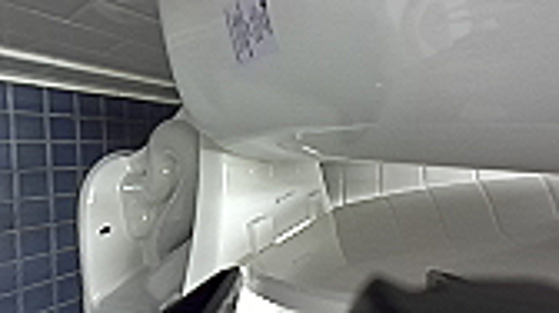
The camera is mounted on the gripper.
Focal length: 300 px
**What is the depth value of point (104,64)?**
About 56.4cm.

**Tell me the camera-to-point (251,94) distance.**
About 25.1cm.

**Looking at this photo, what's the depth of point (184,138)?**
About 52.3cm.

